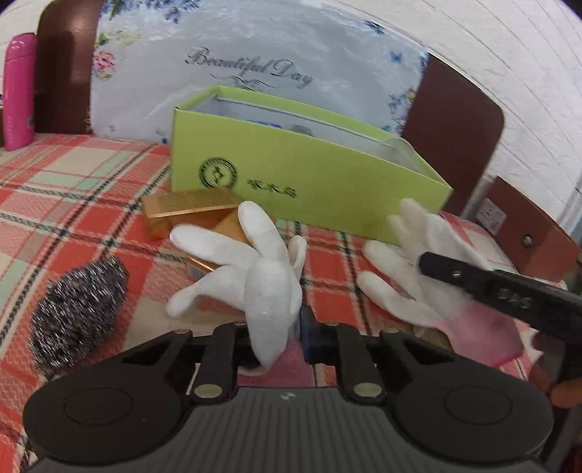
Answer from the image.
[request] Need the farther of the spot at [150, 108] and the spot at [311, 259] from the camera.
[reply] the spot at [150, 108]
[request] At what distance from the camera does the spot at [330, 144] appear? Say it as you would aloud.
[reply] two hundred seventeen millimetres
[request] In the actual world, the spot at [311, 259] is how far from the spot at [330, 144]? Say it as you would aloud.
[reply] one hundred one millimetres
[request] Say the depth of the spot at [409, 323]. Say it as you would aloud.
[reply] two hundred four millimetres
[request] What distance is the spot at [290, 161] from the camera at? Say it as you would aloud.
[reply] two hundred twenty-eight millimetres
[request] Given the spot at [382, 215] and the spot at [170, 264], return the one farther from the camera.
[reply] the spot at [382, 215]
